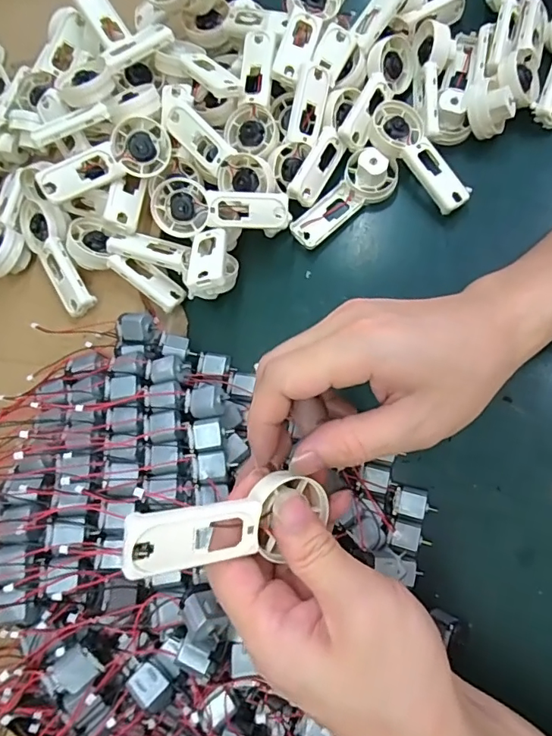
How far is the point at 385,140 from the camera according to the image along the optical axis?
0.35 metres

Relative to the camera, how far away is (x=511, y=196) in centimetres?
35.1

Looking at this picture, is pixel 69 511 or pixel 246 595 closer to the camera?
pixel 246 595

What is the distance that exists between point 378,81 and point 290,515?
12.38 inches

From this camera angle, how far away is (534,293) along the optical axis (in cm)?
24.2

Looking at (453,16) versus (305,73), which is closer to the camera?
(305,73)

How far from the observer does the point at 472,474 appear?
31.8 centimetres

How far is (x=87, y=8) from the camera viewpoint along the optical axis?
37.4cm

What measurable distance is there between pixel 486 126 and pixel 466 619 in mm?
331

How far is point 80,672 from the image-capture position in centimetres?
26.6

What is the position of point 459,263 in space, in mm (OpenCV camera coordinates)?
(133, -76, 347)

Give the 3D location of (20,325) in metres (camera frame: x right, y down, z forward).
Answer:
(-0.194, -0.034, 0.394)

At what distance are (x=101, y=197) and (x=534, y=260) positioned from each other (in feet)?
0.97

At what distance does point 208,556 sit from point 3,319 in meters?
0.28

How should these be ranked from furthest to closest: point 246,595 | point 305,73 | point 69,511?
point 305,73
point 69,511
point 246,595

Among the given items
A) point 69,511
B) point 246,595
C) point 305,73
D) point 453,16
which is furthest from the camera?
point 453,16

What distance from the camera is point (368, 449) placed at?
219mm

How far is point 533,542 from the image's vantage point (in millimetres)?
309

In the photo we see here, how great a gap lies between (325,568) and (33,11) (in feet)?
1.80

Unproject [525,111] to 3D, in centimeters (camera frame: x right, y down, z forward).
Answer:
(18.7, -19.1, 34.7)

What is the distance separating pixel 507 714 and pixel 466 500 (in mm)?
113

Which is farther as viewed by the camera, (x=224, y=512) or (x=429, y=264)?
(x=429, y=264)

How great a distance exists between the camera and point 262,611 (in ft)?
0.69
